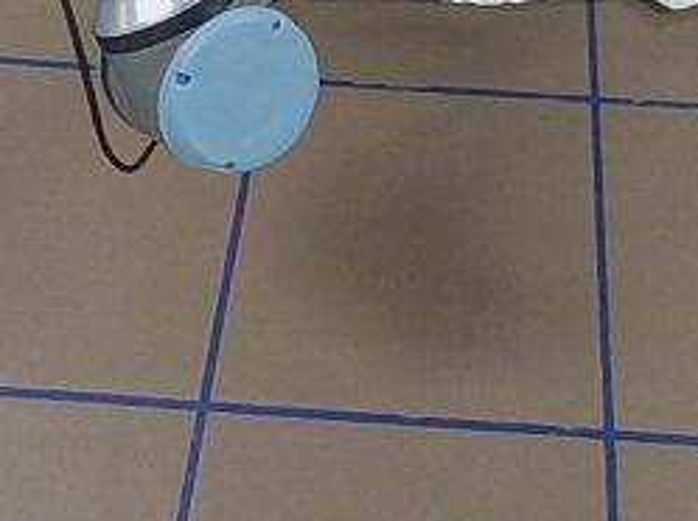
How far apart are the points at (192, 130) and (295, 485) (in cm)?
45.2
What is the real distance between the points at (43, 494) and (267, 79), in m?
0.524
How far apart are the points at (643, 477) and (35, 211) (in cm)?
69.8
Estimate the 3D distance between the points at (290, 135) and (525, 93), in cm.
55.8
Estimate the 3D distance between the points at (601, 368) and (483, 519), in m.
0.193
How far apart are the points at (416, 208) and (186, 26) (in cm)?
52.5
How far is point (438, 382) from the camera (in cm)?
103.1
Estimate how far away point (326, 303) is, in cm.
108.0
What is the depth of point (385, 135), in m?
1.199
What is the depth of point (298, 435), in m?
1.002
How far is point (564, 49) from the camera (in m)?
1.277
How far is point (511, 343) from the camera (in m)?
1.057
